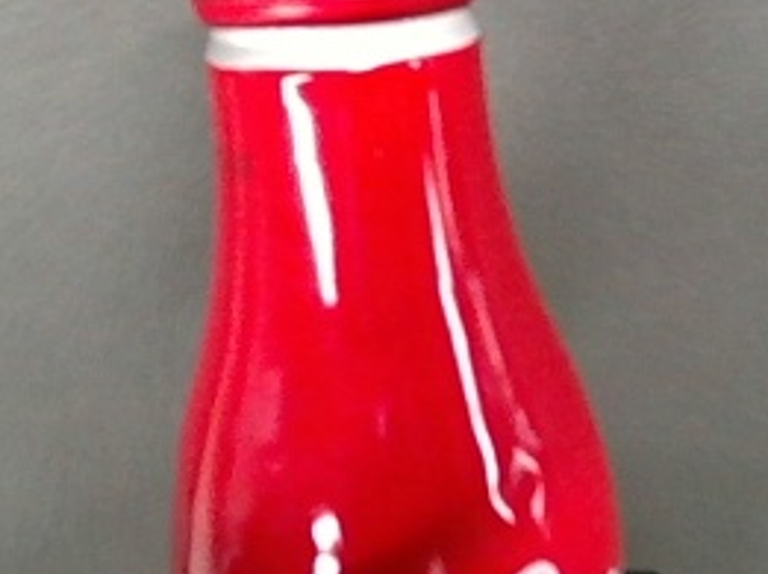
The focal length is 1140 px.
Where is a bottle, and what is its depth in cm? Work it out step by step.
Pixel: (395, 566)
Opposite edges: (198, 375), (575, 375)
Apparent span = 575 − 198 = 377 px
Real span ≈ 3.7 cm
Depth = focal length × real span ÷ apparent span = 1140 × 3.7 ÷ 377 = 11.2 cm
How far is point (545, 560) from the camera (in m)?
0.108
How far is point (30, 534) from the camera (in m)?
0.201
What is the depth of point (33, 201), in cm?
18.4
